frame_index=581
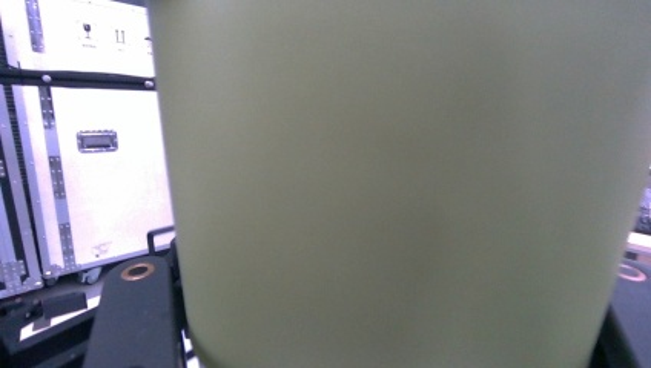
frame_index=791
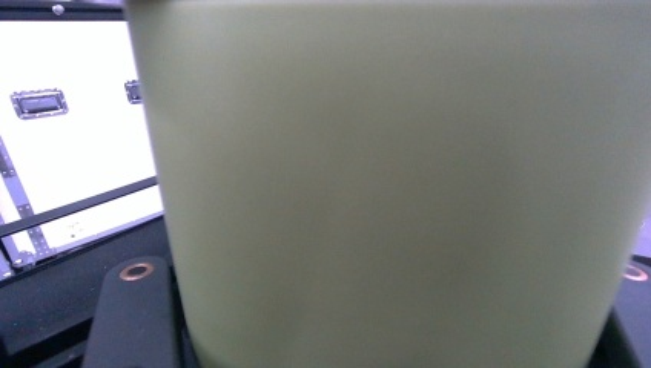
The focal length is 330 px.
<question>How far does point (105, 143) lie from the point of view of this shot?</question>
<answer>1.45 metres</answer>
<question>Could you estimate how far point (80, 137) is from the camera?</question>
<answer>1.39 metres</answer>
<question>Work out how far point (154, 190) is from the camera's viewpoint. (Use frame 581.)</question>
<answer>1.76 metres</answer>
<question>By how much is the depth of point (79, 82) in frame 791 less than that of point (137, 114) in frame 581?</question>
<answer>0.31 metres</answer>
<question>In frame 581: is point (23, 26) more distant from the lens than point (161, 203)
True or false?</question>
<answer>False</answer>
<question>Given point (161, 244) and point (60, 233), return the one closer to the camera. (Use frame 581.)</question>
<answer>Point (161, 244)</answer>
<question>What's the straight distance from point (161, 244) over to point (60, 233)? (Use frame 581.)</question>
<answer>1.55 metres</answer>
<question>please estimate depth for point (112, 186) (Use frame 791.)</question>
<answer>1.51 metres</answer>
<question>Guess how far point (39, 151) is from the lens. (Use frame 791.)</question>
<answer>1.31 metres</answer>
